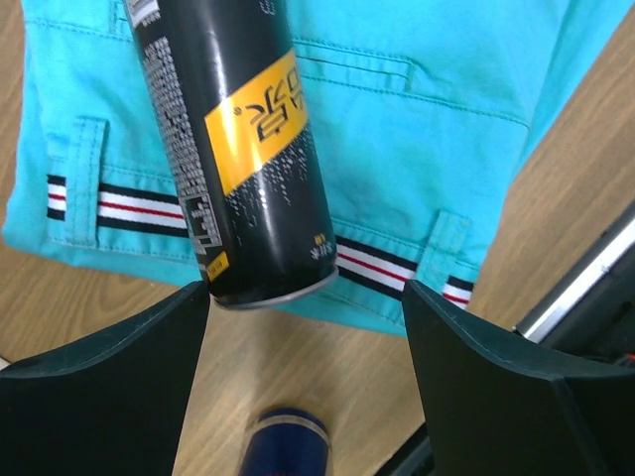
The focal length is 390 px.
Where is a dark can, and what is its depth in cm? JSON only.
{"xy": [219, 59], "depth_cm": 12.3}
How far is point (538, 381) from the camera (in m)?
0.06
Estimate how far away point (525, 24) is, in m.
0.16
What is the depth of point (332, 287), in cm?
18.9
